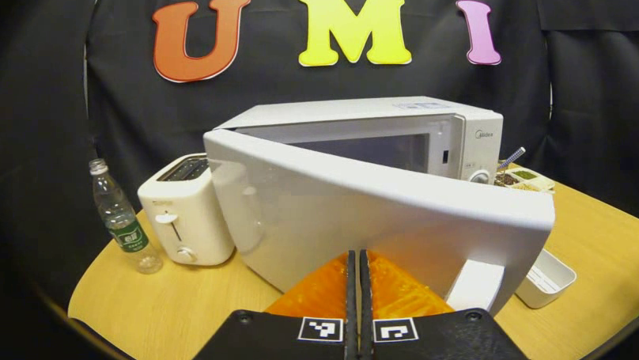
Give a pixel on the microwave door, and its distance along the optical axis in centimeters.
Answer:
[367,217], 14.1 centimeters

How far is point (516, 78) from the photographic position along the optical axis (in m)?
0.712

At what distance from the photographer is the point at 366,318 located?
81 millimetres

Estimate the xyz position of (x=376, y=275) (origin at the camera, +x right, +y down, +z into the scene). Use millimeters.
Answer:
(26, 56, 118)

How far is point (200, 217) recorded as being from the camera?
35.3cm

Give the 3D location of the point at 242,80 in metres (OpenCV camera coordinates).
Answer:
(-0.238, -0.317, 0.664)

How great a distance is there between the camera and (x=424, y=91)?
0.731 m

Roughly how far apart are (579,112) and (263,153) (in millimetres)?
1197

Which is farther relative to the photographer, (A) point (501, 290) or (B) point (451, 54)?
(B) point (451, 54)

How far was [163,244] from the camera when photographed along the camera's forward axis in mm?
365

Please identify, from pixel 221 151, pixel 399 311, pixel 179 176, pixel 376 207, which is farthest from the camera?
pixel 179 176

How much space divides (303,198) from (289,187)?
15mm

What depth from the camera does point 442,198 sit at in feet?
0.361

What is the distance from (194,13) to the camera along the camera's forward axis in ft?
1.818

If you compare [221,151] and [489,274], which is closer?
[489,274]

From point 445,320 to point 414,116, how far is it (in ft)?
0.989

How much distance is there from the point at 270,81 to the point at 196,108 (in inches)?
9.53

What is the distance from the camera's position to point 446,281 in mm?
123
